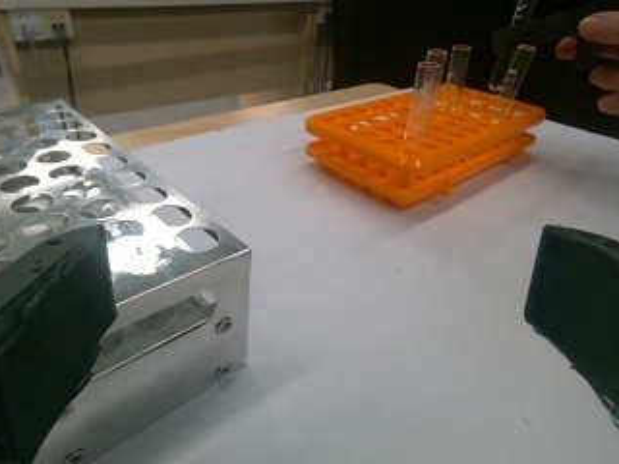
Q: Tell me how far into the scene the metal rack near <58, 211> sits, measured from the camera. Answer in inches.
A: 7.2 inches
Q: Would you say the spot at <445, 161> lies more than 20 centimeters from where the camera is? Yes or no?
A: yes
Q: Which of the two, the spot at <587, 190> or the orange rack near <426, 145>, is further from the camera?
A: the spot at <587, 190>
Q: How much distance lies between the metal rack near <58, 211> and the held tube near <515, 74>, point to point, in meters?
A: 0.390 meters
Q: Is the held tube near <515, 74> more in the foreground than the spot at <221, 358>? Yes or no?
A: no
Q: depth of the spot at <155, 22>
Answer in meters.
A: 1.440 meters
